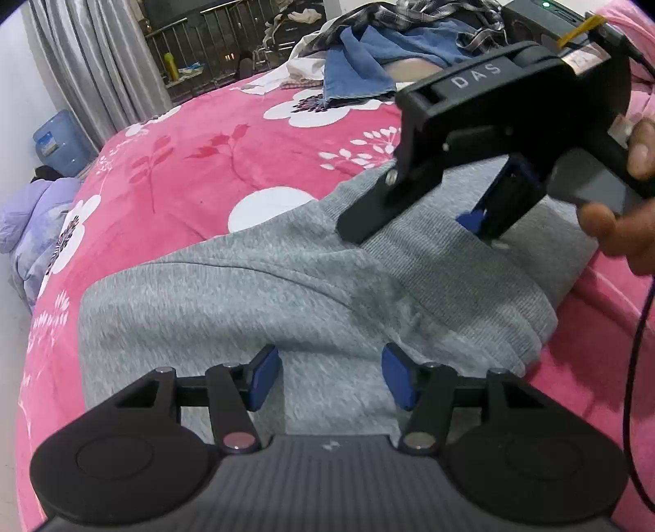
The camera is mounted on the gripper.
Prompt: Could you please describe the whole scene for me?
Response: A grey piece of clothing is spread on a bed with a pink, flower-patterned cover, and black gripper jaws with blue tips are in the foreground. On the right, a hand holds another black device over the garment. More clothes are piled at the back of the bed, with a grey curtain and a blue container to the left.

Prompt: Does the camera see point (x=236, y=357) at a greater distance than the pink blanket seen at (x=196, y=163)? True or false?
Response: False.

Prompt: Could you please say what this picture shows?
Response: It shows black gripper devices being used around a grey garment laid on a pink floral bed cover.

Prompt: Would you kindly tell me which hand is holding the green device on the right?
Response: The device is black, not green; I can't tell which hand.

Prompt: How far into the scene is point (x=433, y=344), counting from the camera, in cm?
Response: 15.4cm.

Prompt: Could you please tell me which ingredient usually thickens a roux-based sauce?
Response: Flour, cooked in fat.

